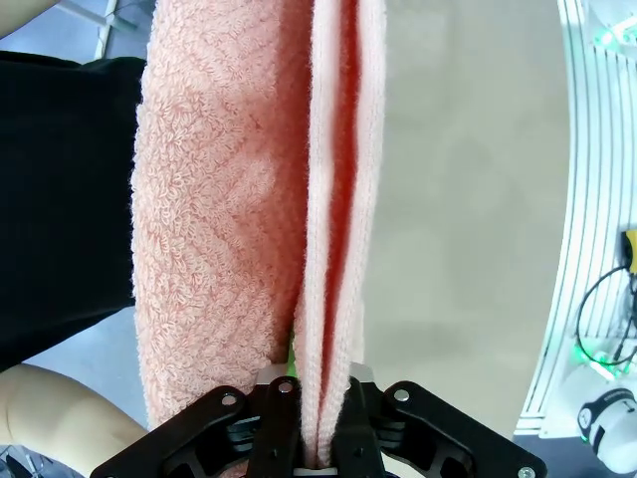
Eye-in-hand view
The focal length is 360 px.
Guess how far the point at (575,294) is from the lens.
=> ~57.1 cm
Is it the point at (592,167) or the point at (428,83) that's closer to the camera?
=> the point at (428,83)
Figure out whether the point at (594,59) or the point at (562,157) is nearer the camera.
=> the point at (562,157)
